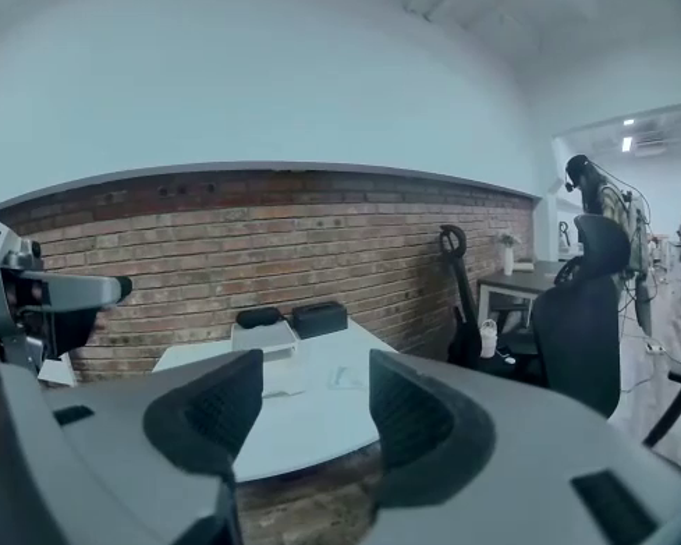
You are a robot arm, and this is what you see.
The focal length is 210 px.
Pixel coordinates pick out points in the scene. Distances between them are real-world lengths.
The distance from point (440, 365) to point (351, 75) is 1114 millimeters.
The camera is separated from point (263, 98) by 586 millimeters.
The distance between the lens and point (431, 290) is 1228 millimeters.
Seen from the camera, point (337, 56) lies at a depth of 676 millimeters.
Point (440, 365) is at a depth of 93 millimeters.
